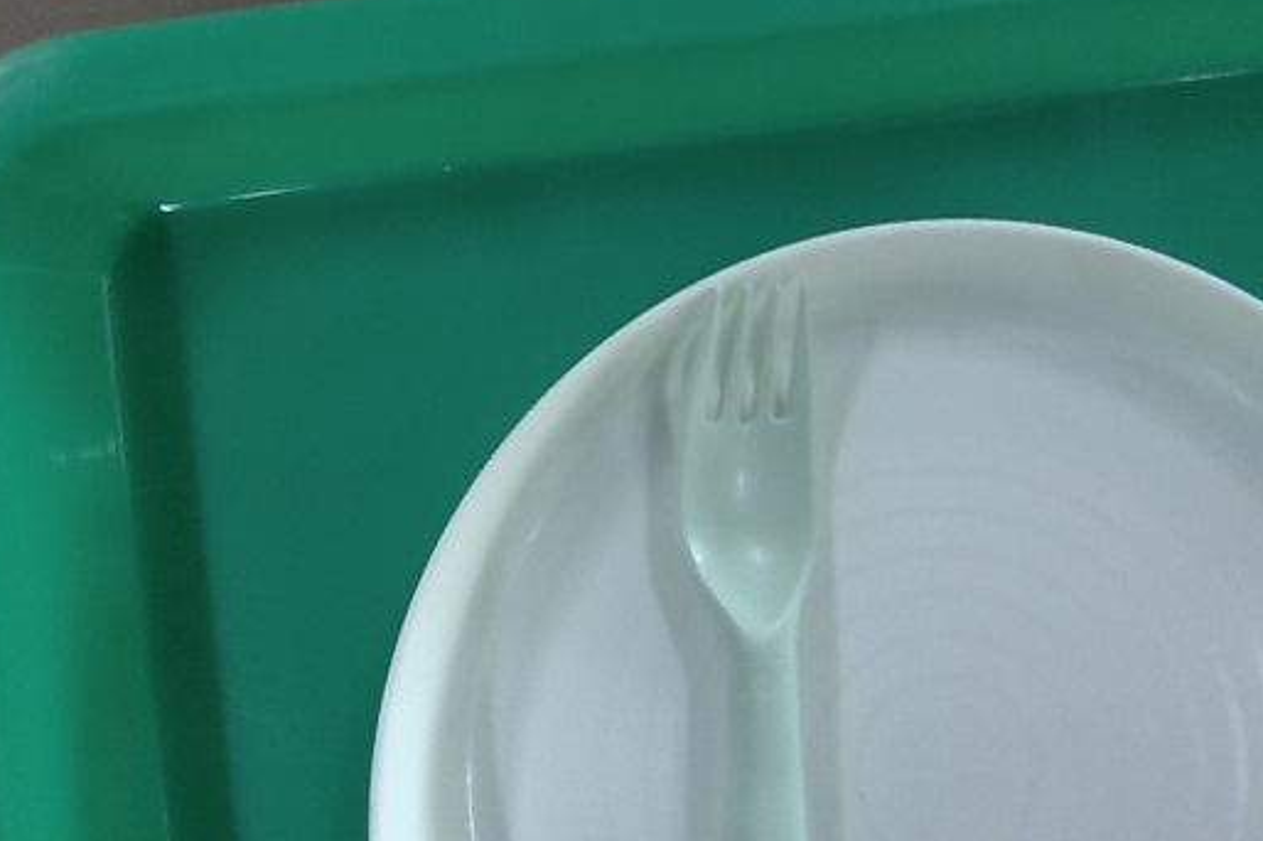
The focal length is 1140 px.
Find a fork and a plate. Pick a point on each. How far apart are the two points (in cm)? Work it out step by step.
Fork: at (745, 465), depth ~ 18.5 cm
Plate: at (1133, 618), depth ~ 18.7 cm
Gap across the image ~ 6.9 cm
Depth gap = 18.7 - 18.5 = 0.2 cm
Distance = sqrt(gap across the image**2 + depth gap**2) = sqrt(6.9**2 + 0.2**2) = 6.9 cm
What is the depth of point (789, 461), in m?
0.186
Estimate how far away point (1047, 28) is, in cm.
17.9
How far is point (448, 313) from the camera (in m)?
0.197
